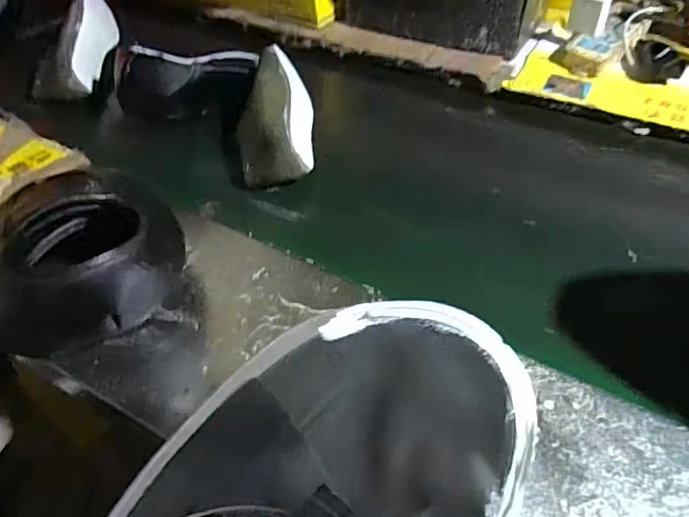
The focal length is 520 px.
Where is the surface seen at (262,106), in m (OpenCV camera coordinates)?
(-0.105, -0.200, 0.698)

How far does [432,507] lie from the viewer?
0.295 meters

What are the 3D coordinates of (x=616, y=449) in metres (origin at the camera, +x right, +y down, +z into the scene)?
(0.219, 0.154, 0.398)

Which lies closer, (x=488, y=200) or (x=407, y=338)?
(x=407, y=338)

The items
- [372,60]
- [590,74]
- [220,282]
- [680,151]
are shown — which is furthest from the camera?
[372,60]

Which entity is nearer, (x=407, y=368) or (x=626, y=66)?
(x=407, y=368)

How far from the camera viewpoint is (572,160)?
27.75 inches

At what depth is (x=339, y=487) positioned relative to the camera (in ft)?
0.998

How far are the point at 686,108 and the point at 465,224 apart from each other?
390mm

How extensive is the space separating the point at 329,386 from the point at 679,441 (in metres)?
0.306

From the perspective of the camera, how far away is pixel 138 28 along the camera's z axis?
1127mm

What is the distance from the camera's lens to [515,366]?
0.991ft

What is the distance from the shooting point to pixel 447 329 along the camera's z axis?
0.307 metres

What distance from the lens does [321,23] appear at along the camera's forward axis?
0.935 m

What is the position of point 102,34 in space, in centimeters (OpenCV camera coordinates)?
(-40.7, -37.9, 92.3)

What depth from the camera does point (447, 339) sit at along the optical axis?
12.08 inches

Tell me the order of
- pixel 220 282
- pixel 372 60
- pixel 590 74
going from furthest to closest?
pixel 372 60
pixel 590 74
pixel 220 282

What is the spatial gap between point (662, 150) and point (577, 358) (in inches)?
15.08

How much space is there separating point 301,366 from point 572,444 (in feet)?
0.815

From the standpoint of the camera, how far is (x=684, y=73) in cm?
74.1

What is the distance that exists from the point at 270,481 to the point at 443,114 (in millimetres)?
628

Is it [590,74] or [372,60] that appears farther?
[372,60]
